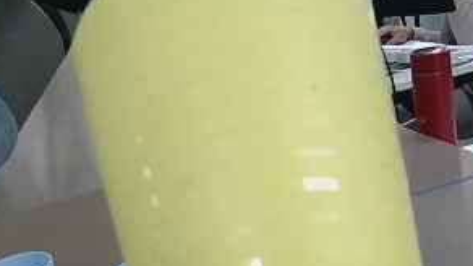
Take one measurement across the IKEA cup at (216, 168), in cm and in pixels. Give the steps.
True size ~ 7.0 cm
Edge pixels: (107, 192), (396, 131)
Size in pixels = sqrt((396 - 107)**2 + (192 - 131)**2) = 295 px
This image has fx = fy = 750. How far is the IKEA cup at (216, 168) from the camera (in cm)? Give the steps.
Distance = focal length * true size / size in pixels = 750 * 7.0 / 295 = 17.8 cm
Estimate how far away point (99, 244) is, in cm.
103.8
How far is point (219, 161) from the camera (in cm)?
15.8
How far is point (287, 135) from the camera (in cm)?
15.9
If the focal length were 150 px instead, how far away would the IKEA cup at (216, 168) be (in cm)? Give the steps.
Distance = focal length * true size / size in pixels = 150 * 7.0 / 295 = 3.6 cm
